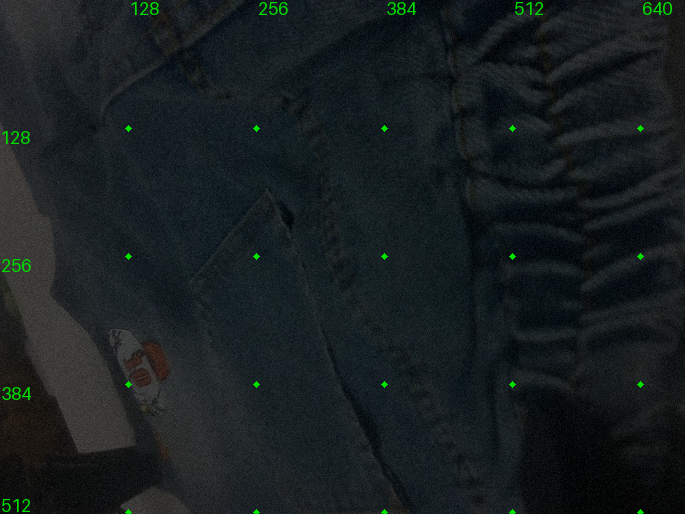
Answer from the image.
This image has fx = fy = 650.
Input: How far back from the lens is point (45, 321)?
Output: around 27.8 inches
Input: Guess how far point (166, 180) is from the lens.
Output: around 9.9 inches
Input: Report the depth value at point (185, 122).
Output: around 8.7 inches
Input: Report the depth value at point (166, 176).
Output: around 9.8 inches
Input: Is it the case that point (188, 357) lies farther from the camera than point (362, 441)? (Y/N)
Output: Y
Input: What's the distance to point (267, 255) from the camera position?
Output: around 9.3 inches
